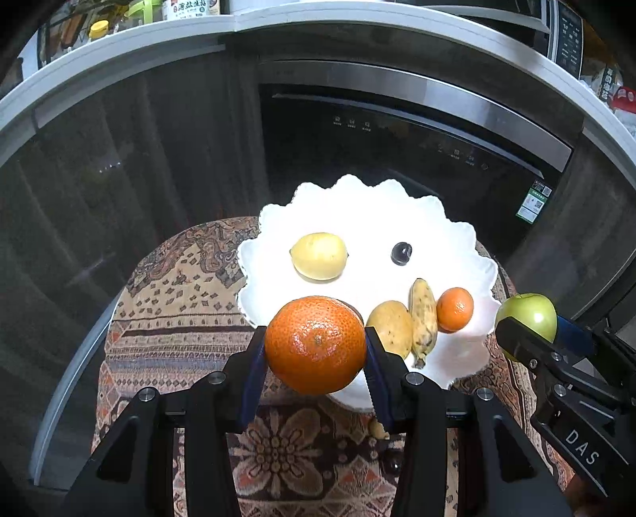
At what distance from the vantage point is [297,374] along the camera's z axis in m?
0.090

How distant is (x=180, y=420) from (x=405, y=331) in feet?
0.662

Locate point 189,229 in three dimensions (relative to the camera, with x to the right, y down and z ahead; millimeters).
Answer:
(-202, -65, 353)

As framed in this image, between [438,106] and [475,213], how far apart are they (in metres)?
0.212

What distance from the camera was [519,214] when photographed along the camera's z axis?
32.8cm

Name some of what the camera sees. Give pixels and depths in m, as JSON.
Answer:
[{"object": "lemon", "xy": [318, 256], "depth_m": 0.256}, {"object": "small tangerine", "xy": [455, 310], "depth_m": 0.219}, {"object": "small banana", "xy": [423, 318], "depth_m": 0.232}, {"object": "dark grape", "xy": [401, 252], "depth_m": 0.292}, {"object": "mango", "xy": [391, 328], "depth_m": 0.215}, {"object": "white scalloped bowl", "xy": [445, 234], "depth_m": 0.288}]

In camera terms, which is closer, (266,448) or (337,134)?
(266,448)

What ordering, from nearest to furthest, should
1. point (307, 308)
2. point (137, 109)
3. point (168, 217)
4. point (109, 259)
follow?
1. point (307, 308)
2. point (137, 109)
3. point (109, 259)
4. point (168, 217)

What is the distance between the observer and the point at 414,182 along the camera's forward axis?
41.0cm

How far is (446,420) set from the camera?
0.052 meters

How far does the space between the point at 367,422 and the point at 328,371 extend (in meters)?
0.158

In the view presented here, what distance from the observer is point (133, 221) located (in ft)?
1.046

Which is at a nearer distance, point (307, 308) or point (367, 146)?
point (307, 308)

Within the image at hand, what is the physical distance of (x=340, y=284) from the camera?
0.947ft

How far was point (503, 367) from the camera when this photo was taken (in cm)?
21.5

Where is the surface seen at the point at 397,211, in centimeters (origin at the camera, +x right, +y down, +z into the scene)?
(11.4, -8.0, 31.7)

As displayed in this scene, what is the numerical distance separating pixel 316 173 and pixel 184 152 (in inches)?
10.91

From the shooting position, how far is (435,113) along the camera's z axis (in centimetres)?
29.8
